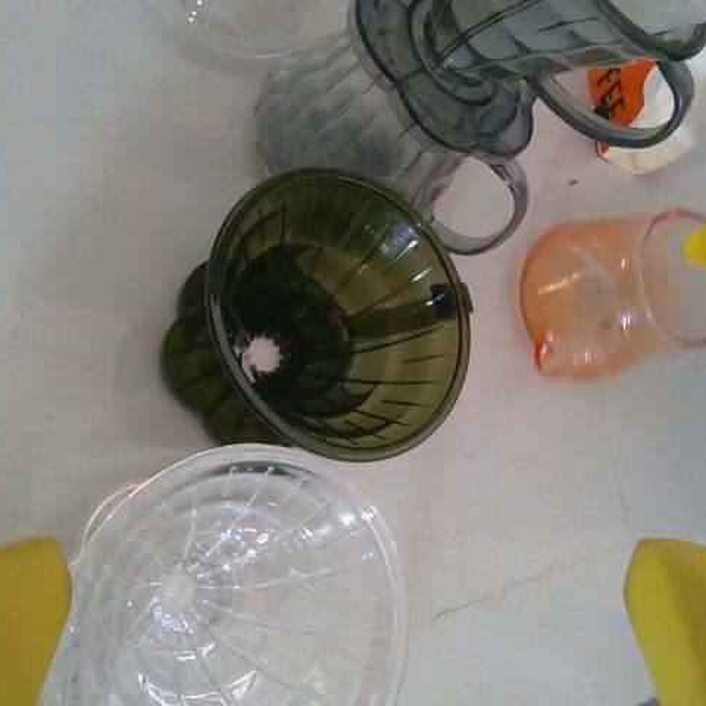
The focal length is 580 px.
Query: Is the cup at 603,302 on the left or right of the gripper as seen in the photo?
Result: Right, as far as I can tell.
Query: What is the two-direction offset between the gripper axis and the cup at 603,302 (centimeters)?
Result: The in-plane displacement from the gripper axis to the cup at 603,302 amounts to 14 centimeters to the right and 4 centimeters down.
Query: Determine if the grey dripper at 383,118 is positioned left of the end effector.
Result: No
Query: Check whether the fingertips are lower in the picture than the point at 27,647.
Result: No.
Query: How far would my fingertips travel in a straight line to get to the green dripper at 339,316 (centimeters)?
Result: The fingertips are 17 centimeters from the green dripper at 339,316.
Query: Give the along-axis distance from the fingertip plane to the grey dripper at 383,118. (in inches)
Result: Approximately 7 inches.
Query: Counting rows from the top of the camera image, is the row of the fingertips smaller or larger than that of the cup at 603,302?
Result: The row number is larger for the fingertips.
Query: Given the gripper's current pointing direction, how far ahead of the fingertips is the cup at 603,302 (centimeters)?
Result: Estimated 22 centimeters.
